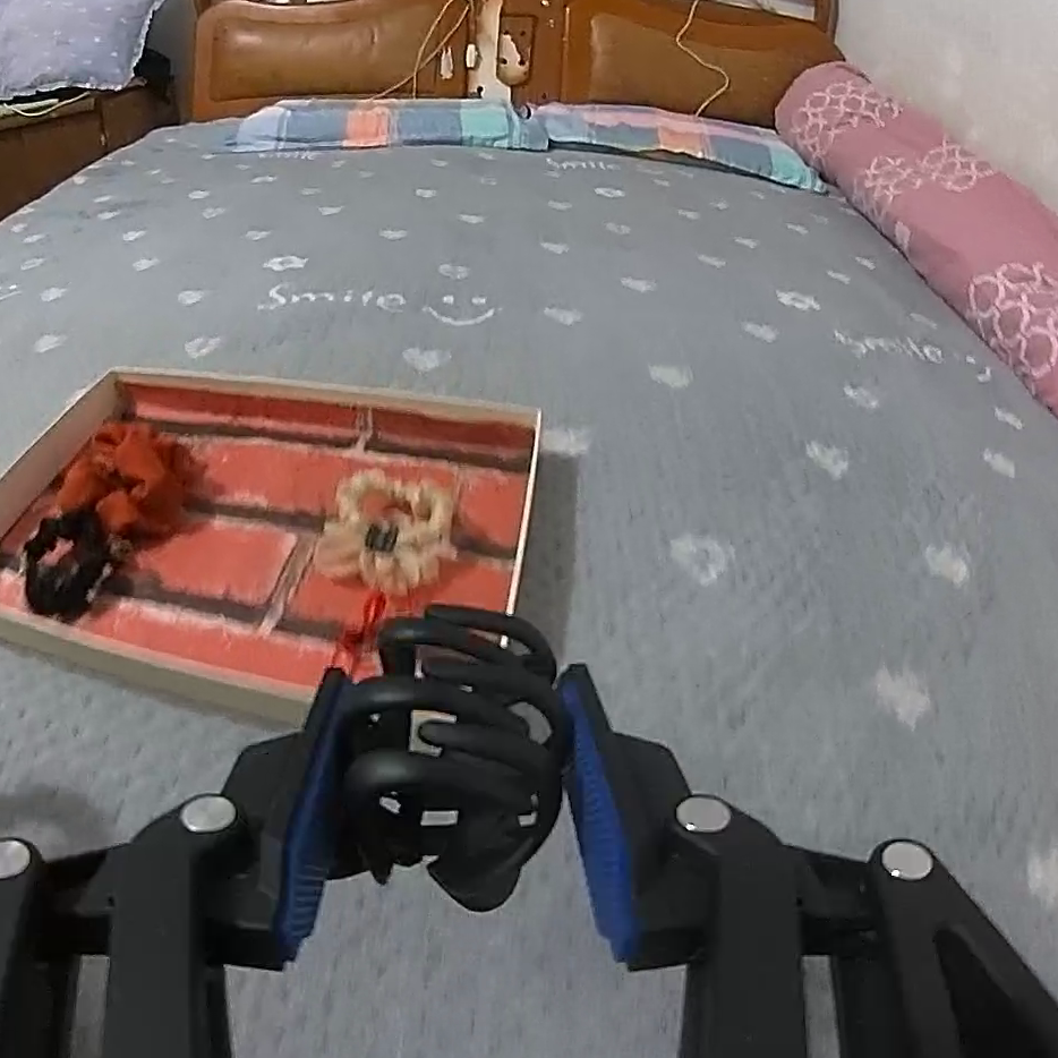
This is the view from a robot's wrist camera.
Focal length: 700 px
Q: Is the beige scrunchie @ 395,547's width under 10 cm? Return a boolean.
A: True
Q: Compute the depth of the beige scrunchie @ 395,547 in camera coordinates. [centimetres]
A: 37.2 cm
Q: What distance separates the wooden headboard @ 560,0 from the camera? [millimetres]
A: 1450 mm
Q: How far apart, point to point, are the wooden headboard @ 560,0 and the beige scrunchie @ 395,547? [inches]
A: 68.1 in
